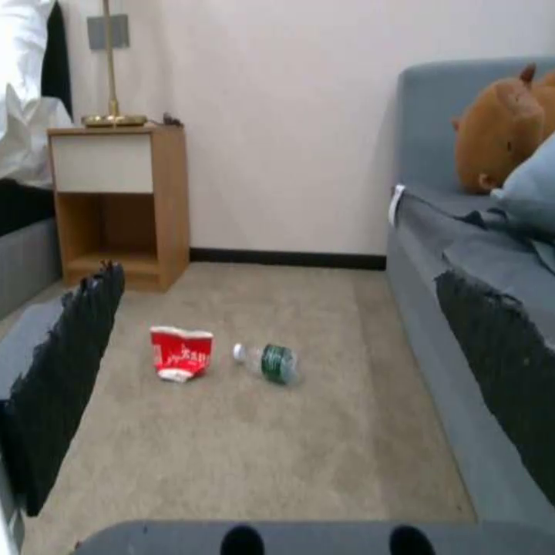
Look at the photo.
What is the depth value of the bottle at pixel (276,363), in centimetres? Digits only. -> 86.5
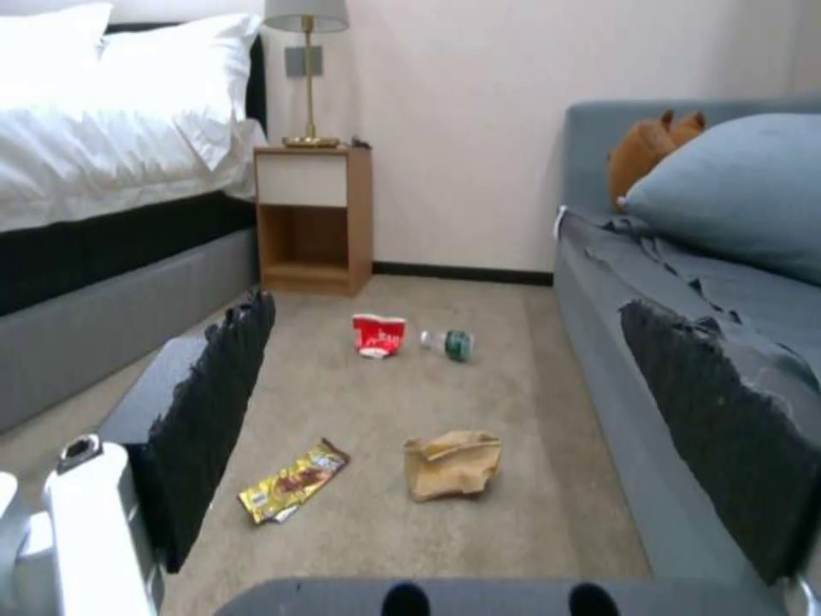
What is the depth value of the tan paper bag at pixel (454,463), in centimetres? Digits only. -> 75.5
